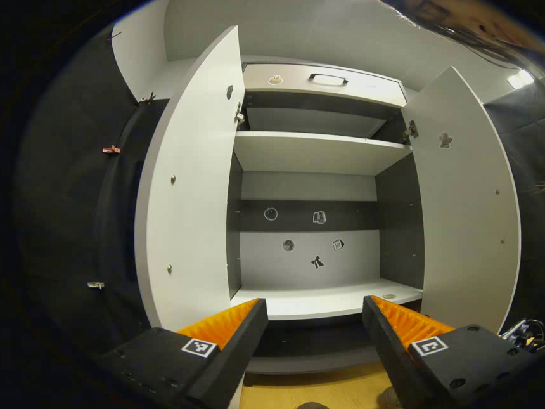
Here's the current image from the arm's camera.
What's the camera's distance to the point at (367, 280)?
About 0.606 m from the camera.
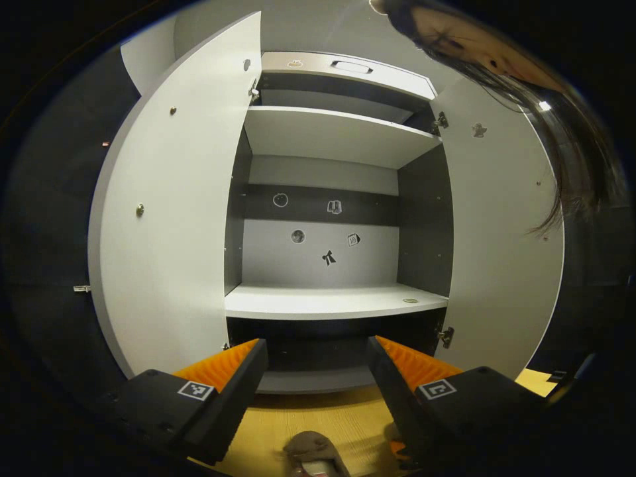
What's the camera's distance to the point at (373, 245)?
About 0.665 m from the camera.
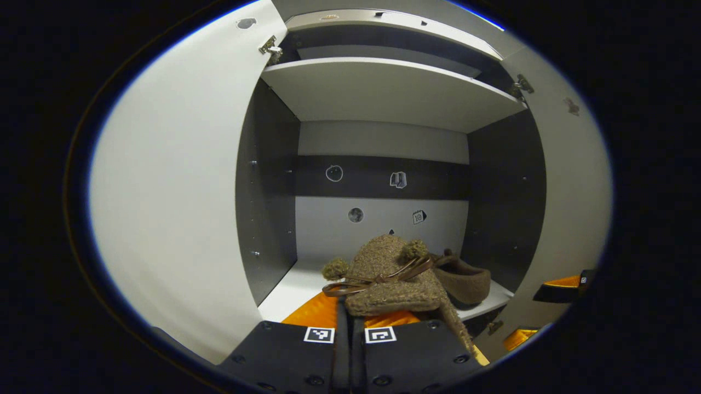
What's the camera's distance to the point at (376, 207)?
About 0.452 m from the camera.
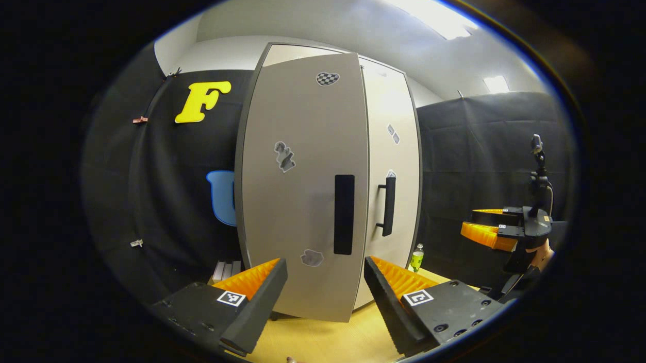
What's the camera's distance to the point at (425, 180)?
About 1.154 m from the camera.
